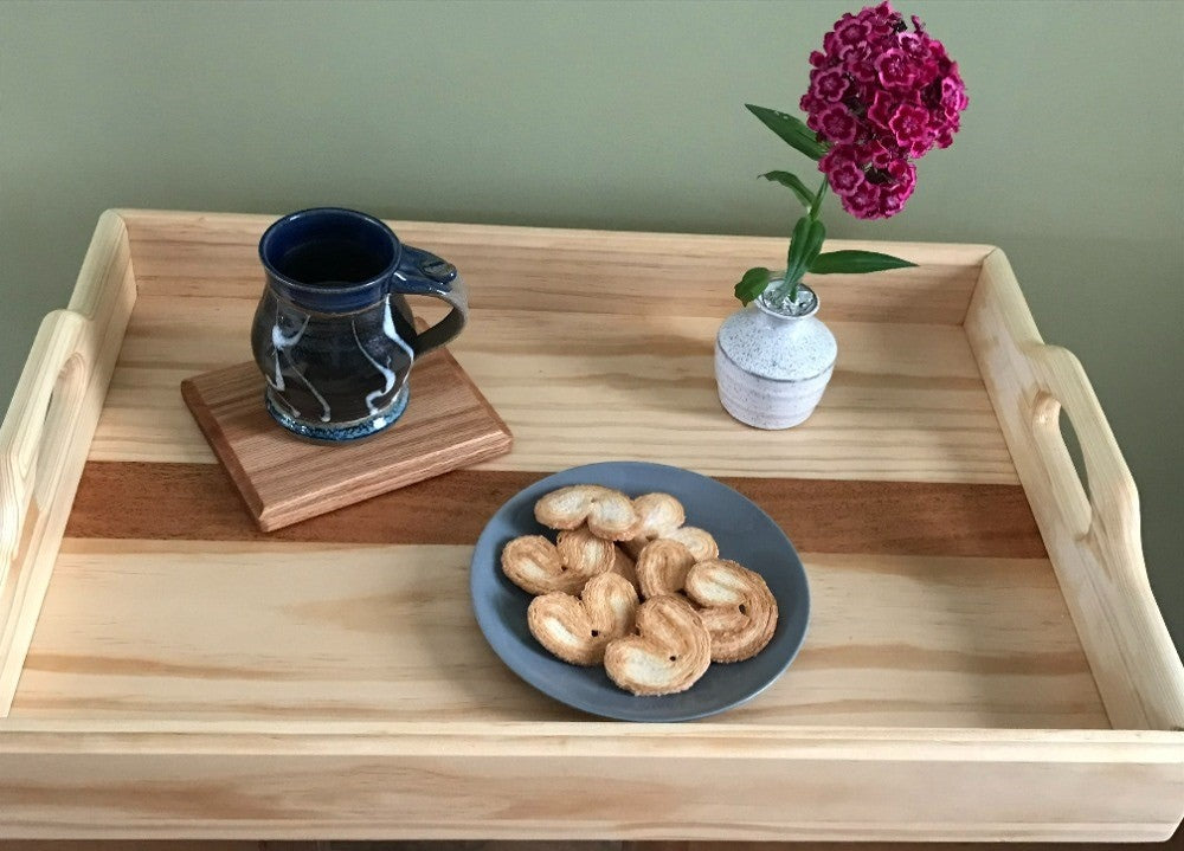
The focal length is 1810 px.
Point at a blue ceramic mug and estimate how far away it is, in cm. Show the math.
Pixel: (343, 321)
Edges: (325, 439), (362, 214)
Size in the image = √((362 - 325)² + (439 - 214)²) = 228 px
Actual size ≈ 12.6 cm
Depth = focal length × actual size / size in the image = 1810 × 12.6 / 228 = 100.0 cm
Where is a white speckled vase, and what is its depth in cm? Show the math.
Pixel: (774, 361)
Edges: (747, 424), (805, 285)
Size in the image = √((805 - 747)² + (424 - 285)²) = 151 px
Actual size ≈ 8.9 cm
Depth = focal length × actual size / size in the image = 1810 × 8.9 / 151 = 106.7 cm
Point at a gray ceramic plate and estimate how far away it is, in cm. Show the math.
Pixel: (702, 511)
Edges: (473, 597), (809, 592)
Size in the image = √((809 - 473)² + (597 - 592)²) = 336 px
Actual size ≈ 18.0 cm
Depth = focal length × actual size / size in the image = 1810 × 18.0 / 336 = 97.0 cm
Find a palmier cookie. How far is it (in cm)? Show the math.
Pixel: (557, 561)
Edges: (502, 567), (615, 556)
Size in the image = √((615 - 502)² + (567 - 556)²) = 114 px
Actual size ≈ 6.1 cm
Depth = focal length × actual size / size in the image = 1810 × 6.1 / 114 = 96.9 cm
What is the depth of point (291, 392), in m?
1.01
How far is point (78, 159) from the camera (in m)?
1.17
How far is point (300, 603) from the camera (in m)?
0.97
